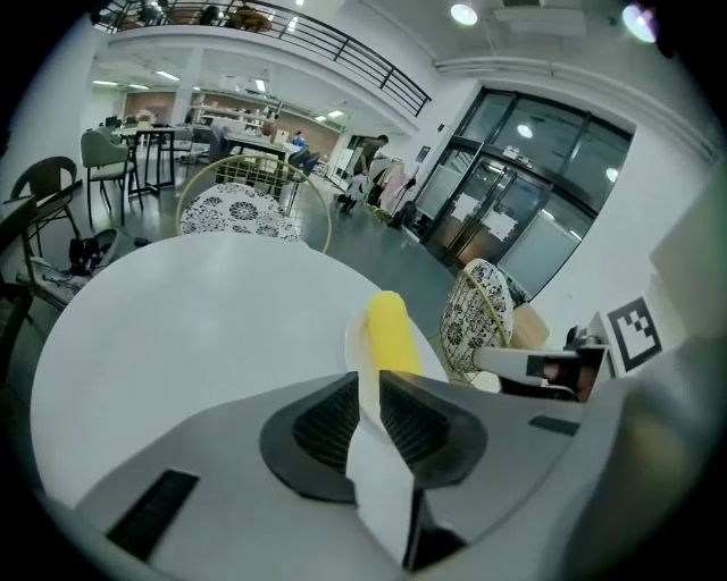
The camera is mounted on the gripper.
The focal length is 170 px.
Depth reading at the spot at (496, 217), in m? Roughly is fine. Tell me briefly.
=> Around 2.5 m.
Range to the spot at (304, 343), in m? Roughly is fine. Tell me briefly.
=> 0.2 m, roughly.
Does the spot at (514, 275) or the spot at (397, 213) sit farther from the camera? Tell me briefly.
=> The spot at (397, 213), it's more distant.
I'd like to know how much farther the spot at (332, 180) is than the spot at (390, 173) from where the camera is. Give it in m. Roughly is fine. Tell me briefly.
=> I'd say 1.8 m.
